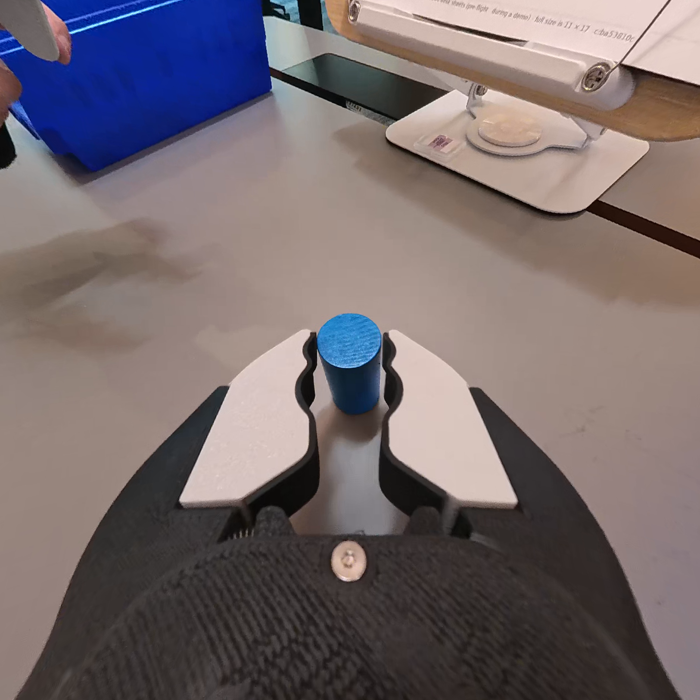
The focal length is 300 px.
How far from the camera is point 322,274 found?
0.241m

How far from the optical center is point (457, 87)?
1.094ft

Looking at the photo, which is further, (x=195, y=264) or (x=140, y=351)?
(x=195, y=264)

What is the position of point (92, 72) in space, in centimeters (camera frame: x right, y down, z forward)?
(-25.1, -27.0, 29.4)

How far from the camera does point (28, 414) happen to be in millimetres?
193

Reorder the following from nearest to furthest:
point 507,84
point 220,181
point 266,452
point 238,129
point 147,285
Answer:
point 266,452, point 507,84, point 147,285, point 220,181, point 238,129

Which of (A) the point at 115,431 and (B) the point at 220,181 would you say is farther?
(B) the point at 220,181

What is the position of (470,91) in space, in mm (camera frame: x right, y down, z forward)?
(133, -285, 334)

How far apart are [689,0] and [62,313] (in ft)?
1.358

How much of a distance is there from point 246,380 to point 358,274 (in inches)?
6.46

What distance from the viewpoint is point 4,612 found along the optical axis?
14.1 cm

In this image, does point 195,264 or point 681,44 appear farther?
point 195,264

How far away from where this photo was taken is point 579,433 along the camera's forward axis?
16.7 cm

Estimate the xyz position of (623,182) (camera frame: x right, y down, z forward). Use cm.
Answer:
(24.8, -15.1, 27.4)

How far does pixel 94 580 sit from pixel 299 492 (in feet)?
0.126

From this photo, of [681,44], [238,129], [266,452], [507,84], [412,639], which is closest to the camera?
[412,639]

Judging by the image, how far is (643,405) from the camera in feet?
0.565

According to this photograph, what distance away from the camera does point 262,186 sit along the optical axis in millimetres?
310

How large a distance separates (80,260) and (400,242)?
0.283 meters

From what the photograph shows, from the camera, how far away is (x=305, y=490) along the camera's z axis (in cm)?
7.4

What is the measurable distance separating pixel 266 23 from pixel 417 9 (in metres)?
0.593

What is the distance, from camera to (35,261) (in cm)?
27.1

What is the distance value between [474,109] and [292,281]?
12.07 inches
